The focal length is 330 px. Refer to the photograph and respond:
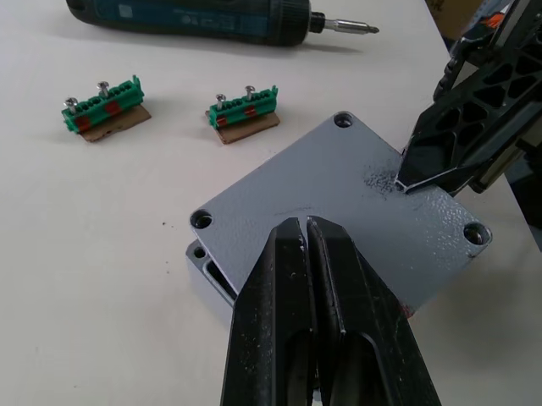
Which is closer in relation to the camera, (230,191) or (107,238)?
(230,191)

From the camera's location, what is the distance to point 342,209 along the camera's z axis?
0.379 feet

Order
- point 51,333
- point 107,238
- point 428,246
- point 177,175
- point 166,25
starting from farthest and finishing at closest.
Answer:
point 166,25 > point 177,175 > point 107,238 > point 51,333 > point 428,246

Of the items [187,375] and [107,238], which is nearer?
[187,375]

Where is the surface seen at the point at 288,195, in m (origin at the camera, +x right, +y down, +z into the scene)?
(0.006, -0.002, 0.119)

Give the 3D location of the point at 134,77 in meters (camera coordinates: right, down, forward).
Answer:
(-0.084, -0.076, 0.201)

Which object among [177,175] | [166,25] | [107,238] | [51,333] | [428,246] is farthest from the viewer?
[166,25]

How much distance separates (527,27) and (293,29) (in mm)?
166

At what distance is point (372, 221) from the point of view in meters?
0.113

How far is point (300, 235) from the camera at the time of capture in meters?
0.087

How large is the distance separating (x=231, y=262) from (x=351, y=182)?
52mm

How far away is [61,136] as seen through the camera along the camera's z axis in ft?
0.635

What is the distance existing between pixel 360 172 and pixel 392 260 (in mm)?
35

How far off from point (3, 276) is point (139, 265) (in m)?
0.058

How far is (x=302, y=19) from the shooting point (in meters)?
0.250

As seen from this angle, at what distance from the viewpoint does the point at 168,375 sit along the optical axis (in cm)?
13.9

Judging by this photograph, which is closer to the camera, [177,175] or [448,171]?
[448,171]

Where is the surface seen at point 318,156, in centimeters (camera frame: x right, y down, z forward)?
(1.8, -1.8, 12.8)

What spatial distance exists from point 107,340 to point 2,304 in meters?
0.049

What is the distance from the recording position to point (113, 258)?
161 millimetres

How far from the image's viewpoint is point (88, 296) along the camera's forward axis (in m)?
0.150

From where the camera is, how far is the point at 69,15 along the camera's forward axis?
0.805 ft

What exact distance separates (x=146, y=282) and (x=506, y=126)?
0.162m
